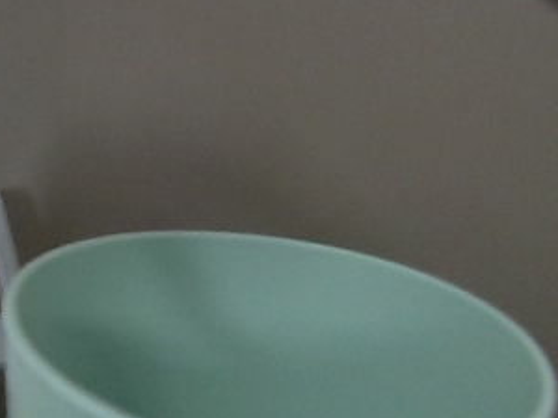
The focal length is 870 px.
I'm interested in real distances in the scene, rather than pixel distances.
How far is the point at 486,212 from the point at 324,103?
6.9 centimetres

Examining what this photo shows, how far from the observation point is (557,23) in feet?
0.967

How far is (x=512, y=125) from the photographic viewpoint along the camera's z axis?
302mm

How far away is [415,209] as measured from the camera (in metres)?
0.316

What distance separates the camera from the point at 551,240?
301 millimetres

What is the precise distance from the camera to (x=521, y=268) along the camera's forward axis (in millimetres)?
305

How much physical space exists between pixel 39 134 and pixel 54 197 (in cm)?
2.9

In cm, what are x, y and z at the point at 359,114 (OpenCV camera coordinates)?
(2.9, -3.4, 32.0)

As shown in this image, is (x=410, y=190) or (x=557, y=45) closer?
(x=557, y=45)

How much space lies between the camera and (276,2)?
32.7 cm

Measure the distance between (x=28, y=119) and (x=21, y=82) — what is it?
17 mm

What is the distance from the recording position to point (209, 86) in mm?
340

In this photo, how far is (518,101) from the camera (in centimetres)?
30.1

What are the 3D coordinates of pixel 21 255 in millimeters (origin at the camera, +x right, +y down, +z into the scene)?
(-116, 21, 380)

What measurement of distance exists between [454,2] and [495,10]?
0.045ft

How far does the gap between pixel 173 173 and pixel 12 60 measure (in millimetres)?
95

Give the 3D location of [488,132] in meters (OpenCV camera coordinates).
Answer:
(0.070, -0.026, 0.305)

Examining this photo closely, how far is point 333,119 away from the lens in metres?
0.324

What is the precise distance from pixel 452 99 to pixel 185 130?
104mm
